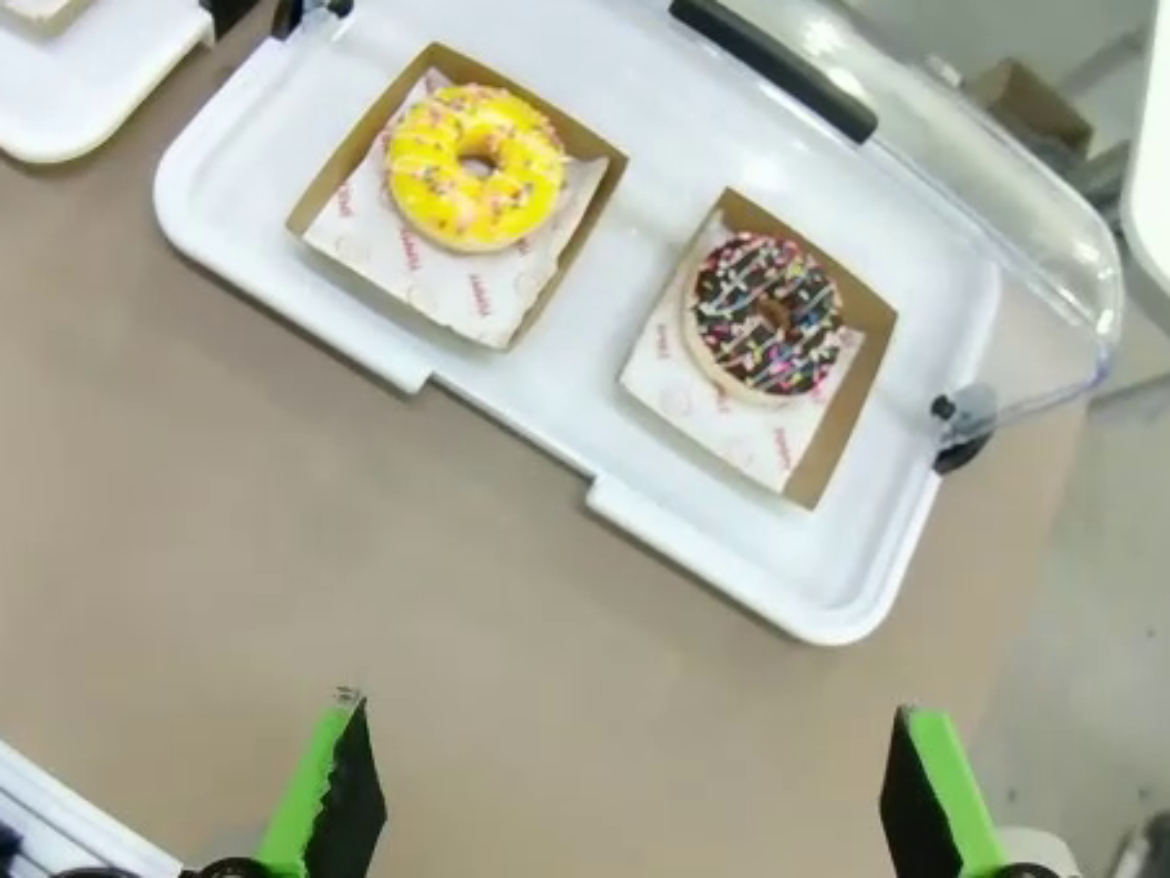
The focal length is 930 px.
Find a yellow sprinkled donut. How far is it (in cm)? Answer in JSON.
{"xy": [473, 213], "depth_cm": 45.8}
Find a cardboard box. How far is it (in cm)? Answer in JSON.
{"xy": [458, 68], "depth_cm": 47.8}
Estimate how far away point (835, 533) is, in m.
0.519
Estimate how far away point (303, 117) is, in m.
0.467
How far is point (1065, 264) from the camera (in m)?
0.376
